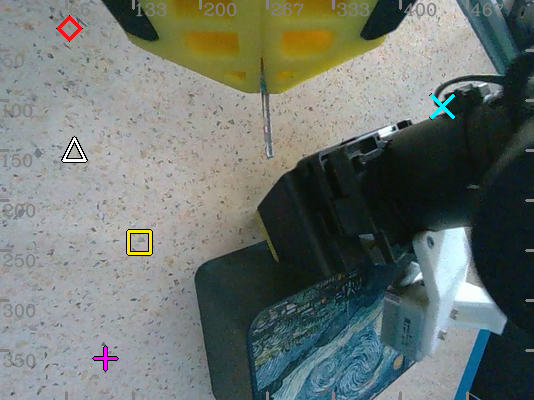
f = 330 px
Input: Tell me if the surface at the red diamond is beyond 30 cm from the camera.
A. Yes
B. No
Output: B
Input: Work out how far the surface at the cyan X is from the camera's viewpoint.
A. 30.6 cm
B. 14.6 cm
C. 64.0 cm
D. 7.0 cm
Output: B
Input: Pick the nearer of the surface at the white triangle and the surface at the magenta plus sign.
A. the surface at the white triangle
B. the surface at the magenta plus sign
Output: A
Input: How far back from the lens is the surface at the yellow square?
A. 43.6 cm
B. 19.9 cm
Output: B
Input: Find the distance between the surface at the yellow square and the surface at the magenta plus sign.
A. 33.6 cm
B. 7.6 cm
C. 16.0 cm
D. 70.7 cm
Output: B
